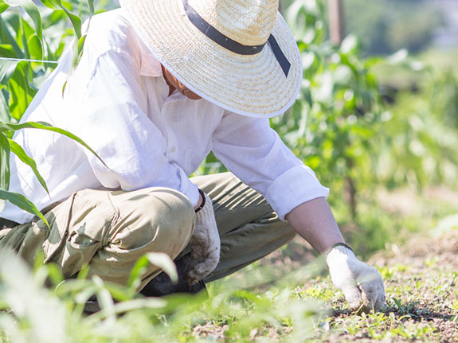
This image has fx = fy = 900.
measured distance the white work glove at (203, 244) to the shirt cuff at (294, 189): 0.3 m.
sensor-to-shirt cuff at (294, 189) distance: 2.3 m.
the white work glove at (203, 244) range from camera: 2.2 m.
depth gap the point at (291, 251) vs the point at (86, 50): 1.1 m.
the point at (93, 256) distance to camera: 2.1 m.
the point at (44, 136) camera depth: 2.2 m.
